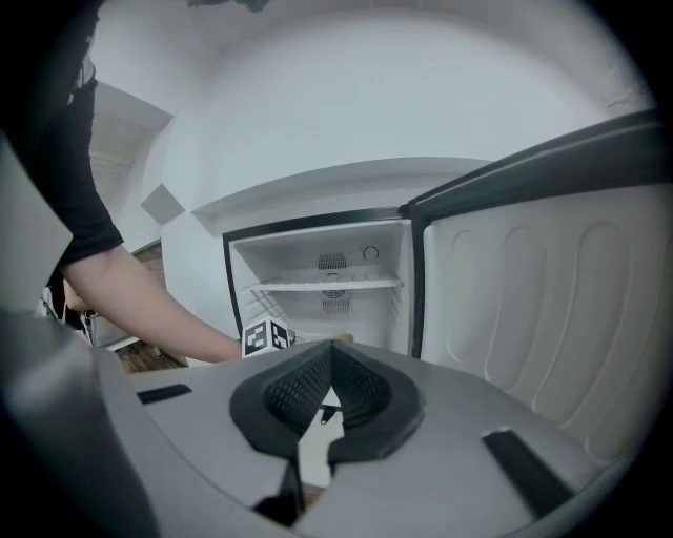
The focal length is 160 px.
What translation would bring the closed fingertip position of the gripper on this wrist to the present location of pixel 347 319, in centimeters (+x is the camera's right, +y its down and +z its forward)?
(4.6, 13.1, 40.3)

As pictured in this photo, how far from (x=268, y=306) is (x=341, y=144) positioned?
0.61 m

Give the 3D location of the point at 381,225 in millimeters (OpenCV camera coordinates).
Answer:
(78, -68, 263)

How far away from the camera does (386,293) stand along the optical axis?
47.3cm

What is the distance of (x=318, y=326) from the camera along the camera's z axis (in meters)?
0.54

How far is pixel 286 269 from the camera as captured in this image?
1.746 ft

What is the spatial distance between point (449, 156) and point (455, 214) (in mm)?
537

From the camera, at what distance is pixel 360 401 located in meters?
0.07

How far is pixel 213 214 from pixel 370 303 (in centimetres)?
104.7

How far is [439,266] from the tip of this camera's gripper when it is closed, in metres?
0.15

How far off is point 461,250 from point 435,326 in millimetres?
102

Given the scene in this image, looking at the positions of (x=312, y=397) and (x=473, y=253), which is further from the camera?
(x=473, y=253)

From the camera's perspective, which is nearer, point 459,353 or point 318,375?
point 318,375

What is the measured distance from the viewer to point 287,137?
0.53 meters

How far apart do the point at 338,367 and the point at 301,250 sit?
0.45 metres

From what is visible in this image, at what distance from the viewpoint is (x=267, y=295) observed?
0.44 m

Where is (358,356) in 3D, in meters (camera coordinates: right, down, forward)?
(0.012, 0.051, 0.080)

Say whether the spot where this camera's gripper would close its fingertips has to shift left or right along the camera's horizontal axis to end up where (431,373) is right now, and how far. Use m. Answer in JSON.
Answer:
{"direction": "right", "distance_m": 0.051}

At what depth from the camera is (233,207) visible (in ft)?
2.61

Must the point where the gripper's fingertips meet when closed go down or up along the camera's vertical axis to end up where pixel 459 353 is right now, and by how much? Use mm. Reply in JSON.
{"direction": "down", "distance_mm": 51}

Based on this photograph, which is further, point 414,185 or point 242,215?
point 242,215

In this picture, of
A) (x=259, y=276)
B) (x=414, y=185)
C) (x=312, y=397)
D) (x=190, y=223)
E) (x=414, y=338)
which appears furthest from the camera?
(x=190, y=223)

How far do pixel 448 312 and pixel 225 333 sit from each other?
1191 mm

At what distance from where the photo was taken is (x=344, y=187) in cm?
67.3

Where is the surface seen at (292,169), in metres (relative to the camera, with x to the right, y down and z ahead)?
(-0.165, -0.367, 0.549)

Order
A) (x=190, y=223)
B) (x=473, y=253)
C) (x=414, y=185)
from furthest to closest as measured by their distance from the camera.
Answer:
(x=190, y=223)
(x=414, y=185)
(x=473, y=253)

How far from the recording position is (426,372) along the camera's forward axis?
0.06 meters
